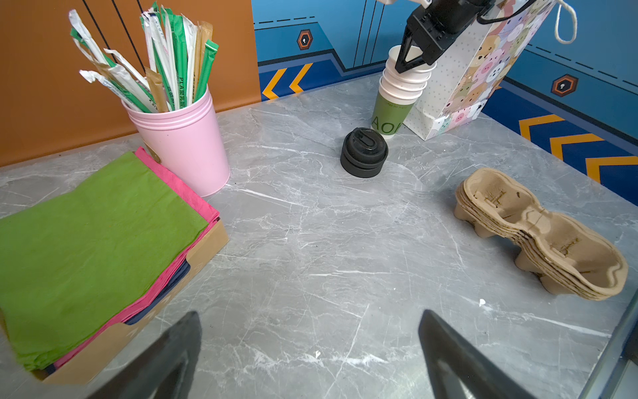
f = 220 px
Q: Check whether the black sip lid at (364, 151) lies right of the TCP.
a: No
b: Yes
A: b: Yes
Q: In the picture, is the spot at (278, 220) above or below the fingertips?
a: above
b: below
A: a: above
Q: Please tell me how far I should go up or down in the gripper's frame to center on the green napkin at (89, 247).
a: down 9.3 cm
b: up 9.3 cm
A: a: down 9.3 cm
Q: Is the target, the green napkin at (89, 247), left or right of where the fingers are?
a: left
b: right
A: a: left
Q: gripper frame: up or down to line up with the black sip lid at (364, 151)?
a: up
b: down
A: b: down
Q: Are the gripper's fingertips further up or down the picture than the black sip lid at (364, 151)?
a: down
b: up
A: a: down
